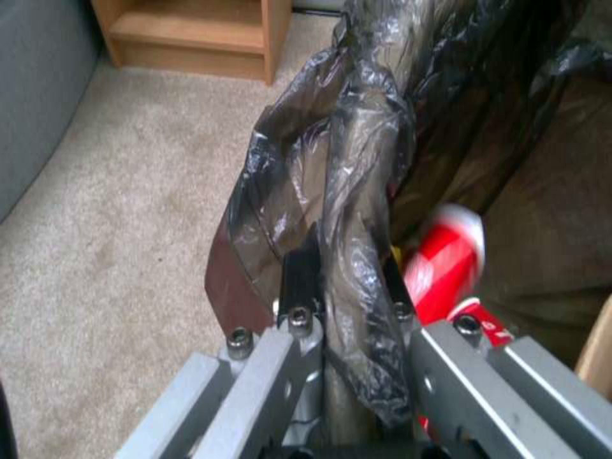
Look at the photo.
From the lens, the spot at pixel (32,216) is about 505 millimetres away.
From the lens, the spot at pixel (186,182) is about 560 millimetres away.
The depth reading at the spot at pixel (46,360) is 389 millimetres.
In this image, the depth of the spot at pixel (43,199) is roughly 524 millimetres.
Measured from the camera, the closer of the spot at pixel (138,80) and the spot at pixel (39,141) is the spot at pixel (39,141).
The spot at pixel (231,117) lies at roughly 659 millimetres from the camera.
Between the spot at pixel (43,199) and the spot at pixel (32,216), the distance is 29 millimetres.
